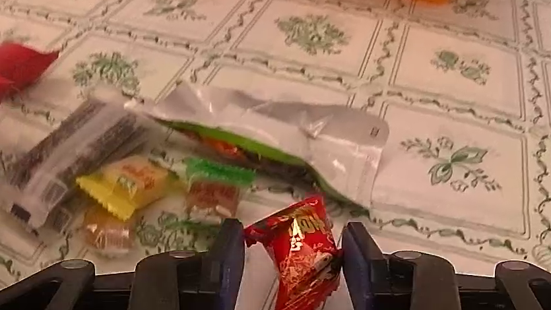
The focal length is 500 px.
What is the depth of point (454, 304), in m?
0.075
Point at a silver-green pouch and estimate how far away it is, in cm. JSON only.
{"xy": [295, 141], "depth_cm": 22.3}
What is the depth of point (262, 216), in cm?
21.2
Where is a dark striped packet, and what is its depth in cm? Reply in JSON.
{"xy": [77, 157], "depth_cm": 20.4}
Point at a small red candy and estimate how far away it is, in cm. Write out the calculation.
Location: (305, 253)
Endpoints: (280, 210), (319, 308)
Apparent size = sqrt((319 - 280)^2 + (308 - 210)^2) = 105 px
Real size: about 3.1 cm
Depth = focal length * real size / apparent size = 500 * 3.1 / 105 = 14.8 cm
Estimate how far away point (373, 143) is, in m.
0.236
